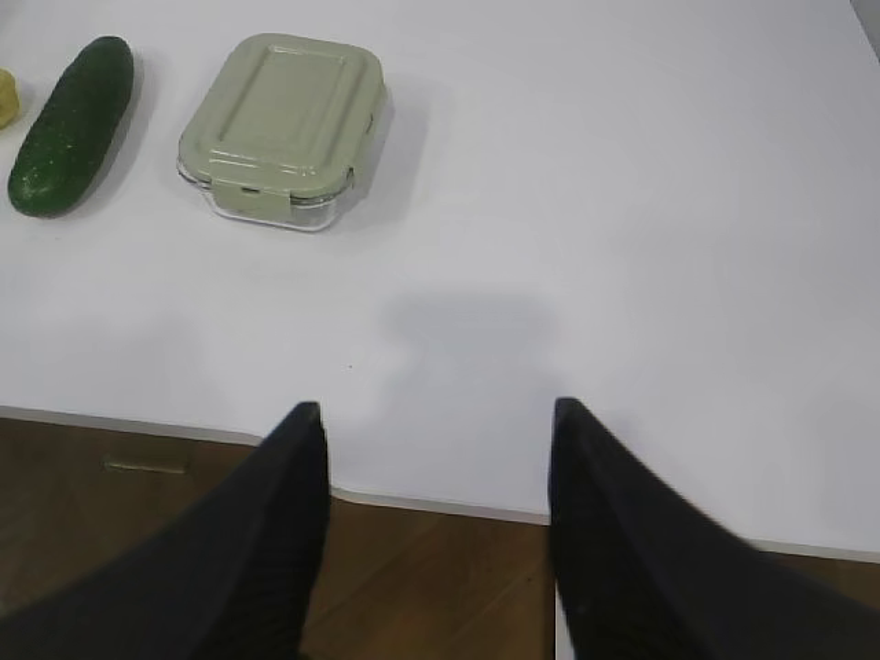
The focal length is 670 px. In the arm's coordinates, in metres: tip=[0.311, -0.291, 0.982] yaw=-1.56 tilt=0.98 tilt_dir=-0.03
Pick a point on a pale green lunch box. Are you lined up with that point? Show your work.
Pale green lunch box: at (279, 138)
Spot straight below the gripper: (404, 620)
Offset right in the image ≈ -0.078 m
Offset up in the image ≈ 0.261 m
Image right, in the arm's axes = (cos(yaw), sin(yaw)) = (cos(-1.56), sin(-1.56)) = (0.011, -1.000)
Image up, in the arm's axes = (-sin(yaw), cos(yaw)) = (1.000, 0.011)
Move = offset right · image right + offset up · image up = -0.078 · (0.011, -1.000) + 0.261 · (1.000, 0.011) = (0.260, 0.081) m
New position = tip + move = (0.311, -0.291) + (0.260, 0.081) = (0.571, -0.210) m
Length of the move = √(0.260² + 0.081²) = 0.272 m
Lined up (within 0.02 m)? 0.272 ≥ 0.02, so no
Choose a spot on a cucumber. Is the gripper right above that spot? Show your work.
Cucumber: at (62, 151)
Spot straight below the gripper: (404, 620)
Offset right in the image ≈ -0.214 m
Offset up in the image ≈ 0.265 m
Image right, in the arm's axes = (cos(yaw), sin(yaw)) = (cos(-1.56), sin(-1.56)) = (0.011, -1.000)
Image up, in the arm's axes = (-sin(yaw), cos(yaw)) = (1.000, 0.011)
Move = offset right · image right + offset up · image up = -0.214 · (0.011, -1.000) + 0.265 · (1.000, 0.011) = (0.263, 0.217) m
New position = tip + move = (0.311, -0.291) + (0.263, 0.217) = (0.574, -0.074) m
Length of the move = √(0.263² + 0.217²) = 0.341 m
Lined up (within 0.02 m)? 0.341 ≥ 0.02, so no
